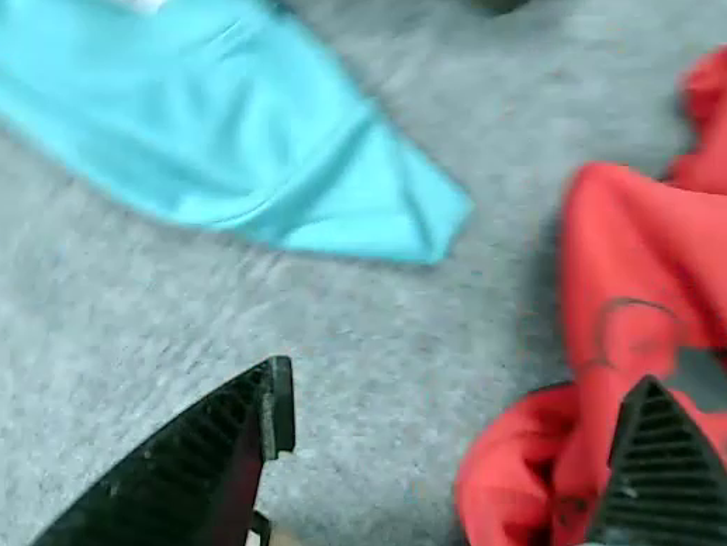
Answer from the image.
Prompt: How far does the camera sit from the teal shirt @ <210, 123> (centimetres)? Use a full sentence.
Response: From the viewpoint of this photo, the teal shirt @ <210, 123> is 21.5 centimeters away.

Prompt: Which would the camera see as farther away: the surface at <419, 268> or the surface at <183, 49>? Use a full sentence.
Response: In terms of distance to the camera, between the surface at <419, 268> and the surface at <183, 49> the larger belongs to the surface at <419, 268>.

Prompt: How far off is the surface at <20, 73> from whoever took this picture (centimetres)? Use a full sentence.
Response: The estimated depth of the surface at <20, 73> from the camera is 19.8 centimeters.

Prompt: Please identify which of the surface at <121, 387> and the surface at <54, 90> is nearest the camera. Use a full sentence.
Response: Between the surface at <121, 387> and the surface at <54, 90>, the lens is nearest to the surface at <54, 90>.

